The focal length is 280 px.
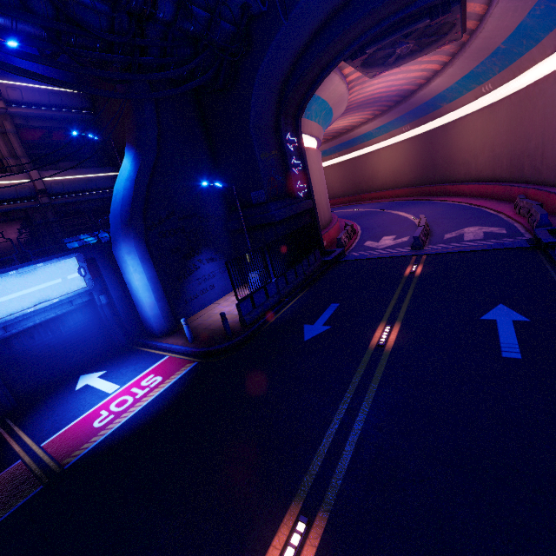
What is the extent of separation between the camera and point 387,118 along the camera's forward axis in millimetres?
36312

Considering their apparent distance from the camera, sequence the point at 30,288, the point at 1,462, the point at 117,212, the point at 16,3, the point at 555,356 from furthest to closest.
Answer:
the point at 117,212, the point at 30,288, the point at 1,462, the point at 16,3, the point at 555,356

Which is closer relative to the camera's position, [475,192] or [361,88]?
[361,88]

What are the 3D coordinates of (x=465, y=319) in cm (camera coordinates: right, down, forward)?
(581, 128, 862)

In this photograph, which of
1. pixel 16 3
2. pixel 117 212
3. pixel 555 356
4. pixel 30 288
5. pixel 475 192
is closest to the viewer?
pixel 555 356

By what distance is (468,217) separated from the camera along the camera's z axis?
2058cm

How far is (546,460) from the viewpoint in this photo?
4.46 meters

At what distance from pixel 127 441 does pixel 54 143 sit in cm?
1796

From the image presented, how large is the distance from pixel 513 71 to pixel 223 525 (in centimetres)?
2850

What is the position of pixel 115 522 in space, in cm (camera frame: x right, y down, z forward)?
(-306, 459, 521)

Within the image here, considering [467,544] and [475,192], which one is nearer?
[467,544]

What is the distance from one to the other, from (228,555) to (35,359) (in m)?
11.3

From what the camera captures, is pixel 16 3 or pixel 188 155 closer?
pixel 16 3

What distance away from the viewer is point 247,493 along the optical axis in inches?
202

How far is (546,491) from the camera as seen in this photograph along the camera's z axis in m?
4.09

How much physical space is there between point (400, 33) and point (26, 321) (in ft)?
69.5

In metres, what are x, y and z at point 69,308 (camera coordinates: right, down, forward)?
(-9.00, 1.33, 11.98)

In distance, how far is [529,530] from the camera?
3.73 meters

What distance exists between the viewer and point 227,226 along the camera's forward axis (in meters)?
16.3

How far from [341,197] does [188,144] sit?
42.8 metres

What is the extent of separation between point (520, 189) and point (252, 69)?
1997cm

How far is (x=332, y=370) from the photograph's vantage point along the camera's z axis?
785 centimetres

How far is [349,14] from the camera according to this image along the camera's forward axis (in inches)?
484
